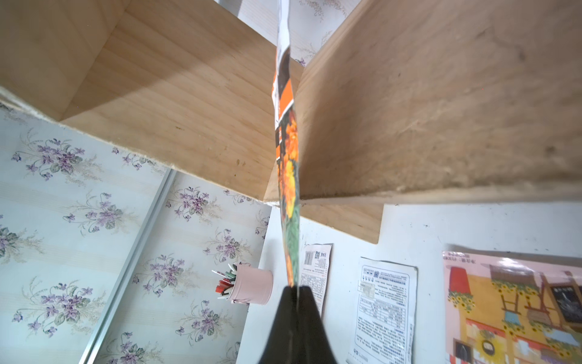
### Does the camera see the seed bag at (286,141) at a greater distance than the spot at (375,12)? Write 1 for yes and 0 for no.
0

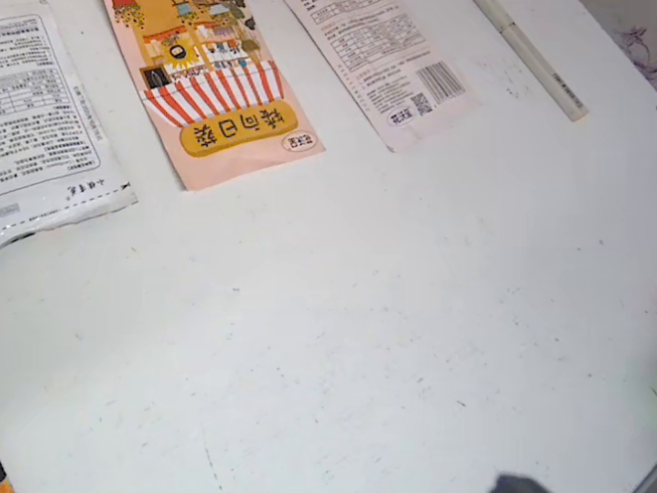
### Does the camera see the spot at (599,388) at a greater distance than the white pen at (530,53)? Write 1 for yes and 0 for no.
0

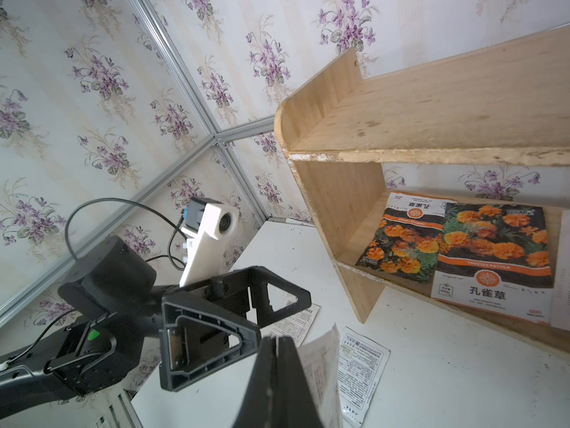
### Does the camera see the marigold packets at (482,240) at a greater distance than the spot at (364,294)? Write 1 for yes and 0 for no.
0

